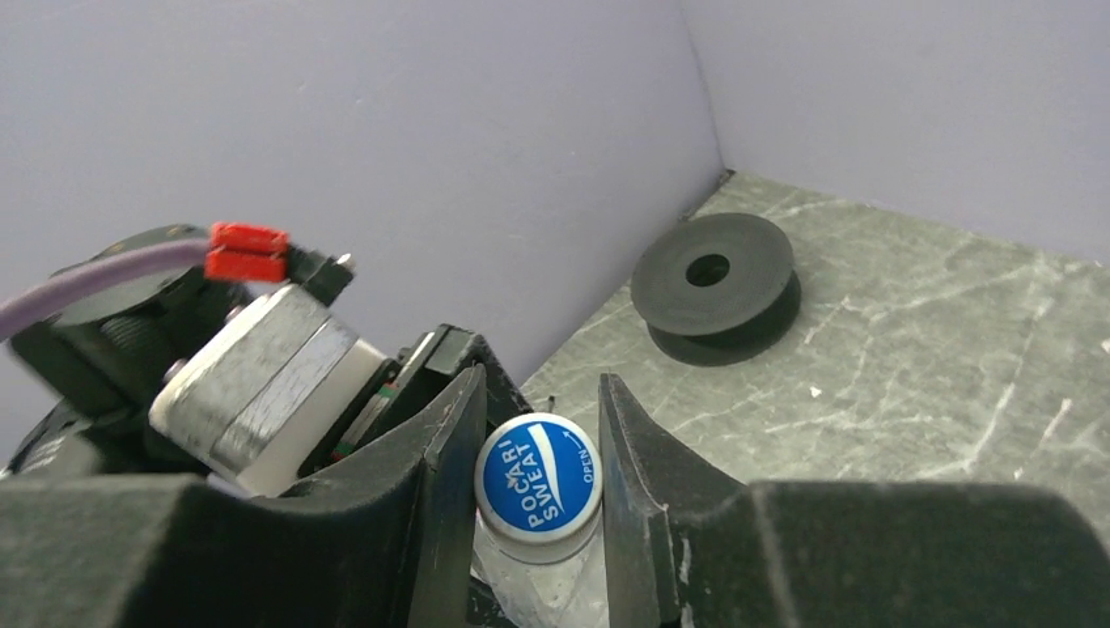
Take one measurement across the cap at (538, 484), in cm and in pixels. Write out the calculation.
Actual size ≈ 3.1 cm
Endpoints: (538, 414), (538, 563)
Size in the image = 563 - 414 = 149 px
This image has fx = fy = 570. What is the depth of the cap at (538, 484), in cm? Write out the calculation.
Distance = focal length * actual size / size in the image = 570 * 3.1 / 149 = 11.9 cm
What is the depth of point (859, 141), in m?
0.690
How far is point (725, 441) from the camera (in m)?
0.616
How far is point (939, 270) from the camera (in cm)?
63.5
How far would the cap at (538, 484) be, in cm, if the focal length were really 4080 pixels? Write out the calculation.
Distance = focal length * actual size / size in the image = 4080 * 3.1 / 149 = 84.9 cm
